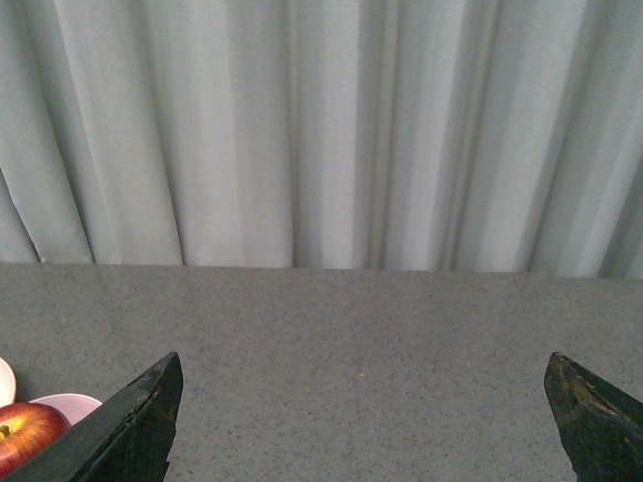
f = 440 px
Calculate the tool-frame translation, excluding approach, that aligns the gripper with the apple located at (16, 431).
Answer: 23.7 cm to the left, then 20.4 cm down
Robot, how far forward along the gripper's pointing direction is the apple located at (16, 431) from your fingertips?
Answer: approx. 14.5 cm
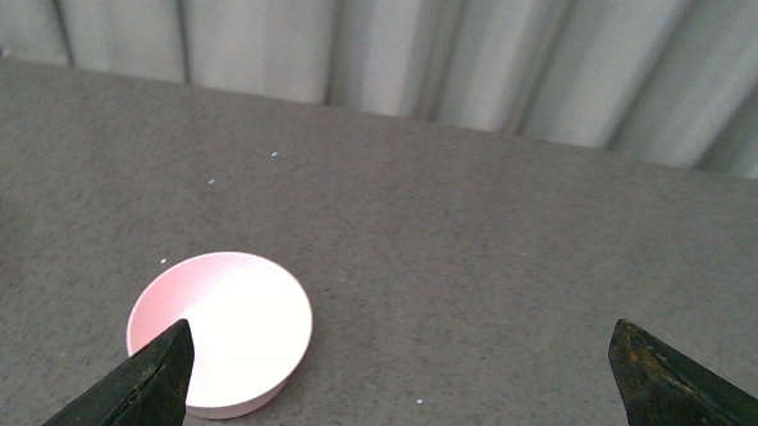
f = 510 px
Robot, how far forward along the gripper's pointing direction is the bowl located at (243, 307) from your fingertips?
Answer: approx. 23.9 cm
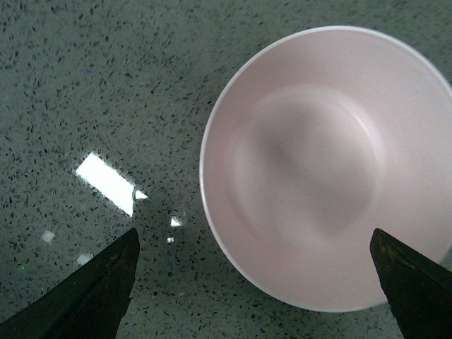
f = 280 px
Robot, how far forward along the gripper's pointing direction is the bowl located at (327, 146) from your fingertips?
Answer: approx. 7.3 cm
